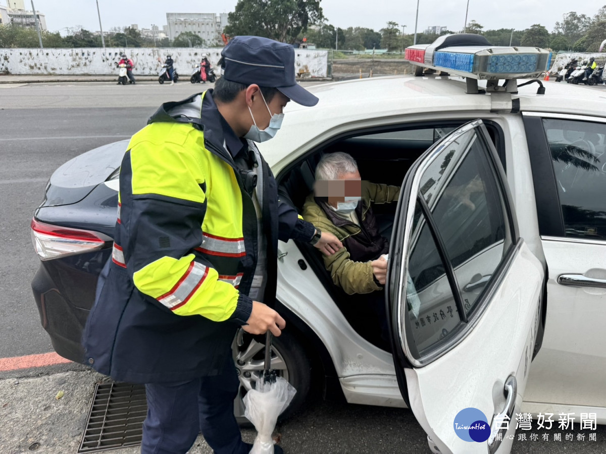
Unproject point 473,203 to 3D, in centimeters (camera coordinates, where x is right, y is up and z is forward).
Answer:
(66, 9, 170)

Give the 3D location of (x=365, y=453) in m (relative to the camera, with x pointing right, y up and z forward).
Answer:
(0.28, -1.02, 1.97)

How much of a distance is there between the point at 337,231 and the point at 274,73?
3.05ft

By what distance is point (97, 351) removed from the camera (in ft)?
4.50

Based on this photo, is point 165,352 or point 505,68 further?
point 505,68

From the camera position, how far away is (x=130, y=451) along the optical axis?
1.99m

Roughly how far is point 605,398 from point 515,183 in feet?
3.28

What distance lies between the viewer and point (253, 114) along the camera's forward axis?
1347mm

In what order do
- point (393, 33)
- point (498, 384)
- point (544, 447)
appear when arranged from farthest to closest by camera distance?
point (393, 33) > point (544, 447) > point (498, 384)

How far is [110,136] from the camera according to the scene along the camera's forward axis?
7902 millimetres

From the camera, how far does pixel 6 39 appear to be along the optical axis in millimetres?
40656

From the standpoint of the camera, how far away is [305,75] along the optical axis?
1019 inches

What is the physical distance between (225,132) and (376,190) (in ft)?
5.18

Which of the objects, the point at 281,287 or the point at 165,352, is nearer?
the point at 165,352

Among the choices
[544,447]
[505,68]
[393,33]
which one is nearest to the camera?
[505,68]

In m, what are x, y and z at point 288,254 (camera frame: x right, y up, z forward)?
(-0.06, -0.12, 1.84)

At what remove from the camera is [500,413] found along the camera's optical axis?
1.24m

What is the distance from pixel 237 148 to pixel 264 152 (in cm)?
50

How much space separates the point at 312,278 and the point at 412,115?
0.79 m

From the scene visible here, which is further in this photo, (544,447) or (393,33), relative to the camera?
(393,33)

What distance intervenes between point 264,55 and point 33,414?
208 centimetres

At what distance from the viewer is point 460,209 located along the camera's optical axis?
1624 millimetres

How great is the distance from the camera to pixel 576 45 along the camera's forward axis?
119 feet
